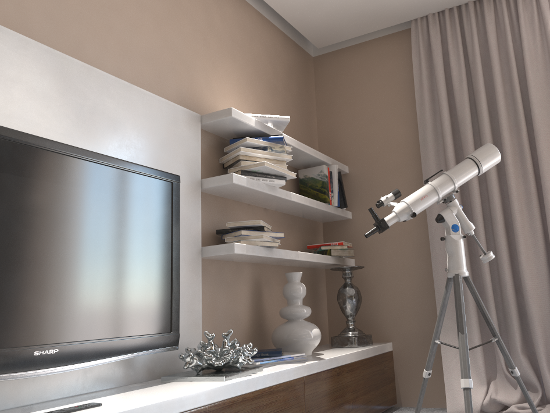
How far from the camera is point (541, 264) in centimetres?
264

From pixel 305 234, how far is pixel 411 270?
729 millimetres

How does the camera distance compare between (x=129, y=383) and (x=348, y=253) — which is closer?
(x=129, y=383)

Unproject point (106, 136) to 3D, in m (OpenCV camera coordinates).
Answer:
(-0.65, -0.27, 2.07)

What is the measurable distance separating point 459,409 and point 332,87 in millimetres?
2309

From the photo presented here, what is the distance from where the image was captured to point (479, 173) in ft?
8.12

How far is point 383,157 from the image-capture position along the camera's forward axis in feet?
11.3

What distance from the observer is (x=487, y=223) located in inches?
115

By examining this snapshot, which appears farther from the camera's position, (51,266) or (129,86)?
(129,86)

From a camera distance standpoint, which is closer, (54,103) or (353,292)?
(54,103)

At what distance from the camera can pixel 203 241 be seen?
252 cm

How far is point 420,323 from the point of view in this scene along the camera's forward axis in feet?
10.3

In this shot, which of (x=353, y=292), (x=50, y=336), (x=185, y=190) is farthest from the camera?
(x=353, y=292)

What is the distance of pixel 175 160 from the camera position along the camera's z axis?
2370mm

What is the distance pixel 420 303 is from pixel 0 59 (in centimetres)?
253

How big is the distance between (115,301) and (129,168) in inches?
18.8

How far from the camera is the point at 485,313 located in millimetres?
2332

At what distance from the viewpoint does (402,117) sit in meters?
3.40

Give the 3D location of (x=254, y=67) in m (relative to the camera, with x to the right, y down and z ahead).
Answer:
(-0.12, -0.85, 3.14)

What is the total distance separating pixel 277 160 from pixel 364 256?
110cm

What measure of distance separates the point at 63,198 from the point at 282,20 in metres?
2.34

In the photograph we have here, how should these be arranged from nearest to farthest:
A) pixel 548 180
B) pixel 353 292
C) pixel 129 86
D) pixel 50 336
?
pixel 50 336 → pixel 129 86 → pixel 548 180 → pixel 353 292

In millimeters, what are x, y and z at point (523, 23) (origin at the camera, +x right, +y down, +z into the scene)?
(1499, -1106, 2929)
